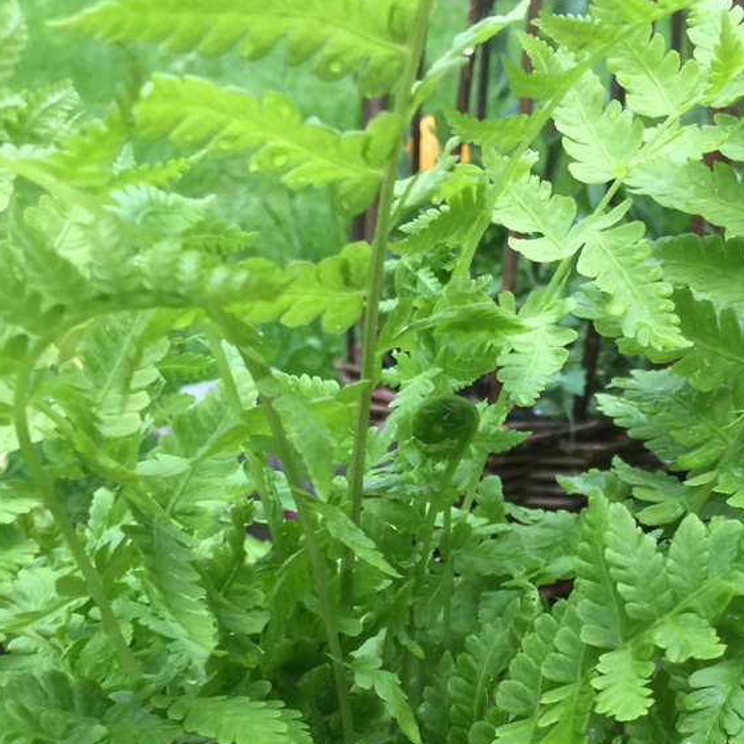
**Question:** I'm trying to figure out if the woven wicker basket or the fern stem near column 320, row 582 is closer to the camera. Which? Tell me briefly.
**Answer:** The fern stem.

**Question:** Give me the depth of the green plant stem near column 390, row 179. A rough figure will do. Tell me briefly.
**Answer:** 535 millimetres from the camera.

